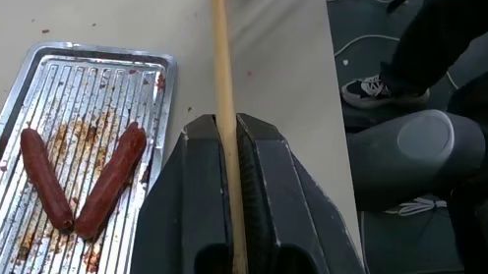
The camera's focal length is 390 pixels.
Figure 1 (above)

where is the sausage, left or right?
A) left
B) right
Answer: A
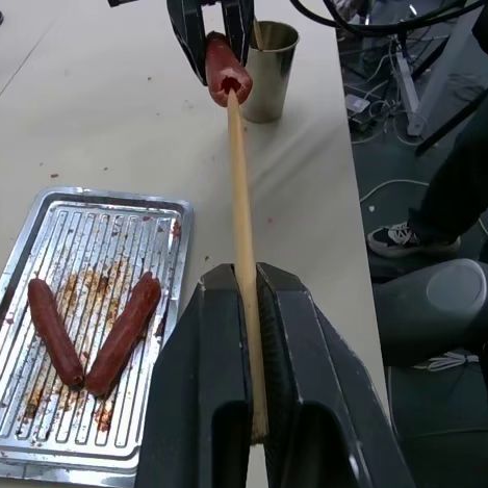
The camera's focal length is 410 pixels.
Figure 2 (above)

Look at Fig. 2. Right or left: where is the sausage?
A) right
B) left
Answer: B
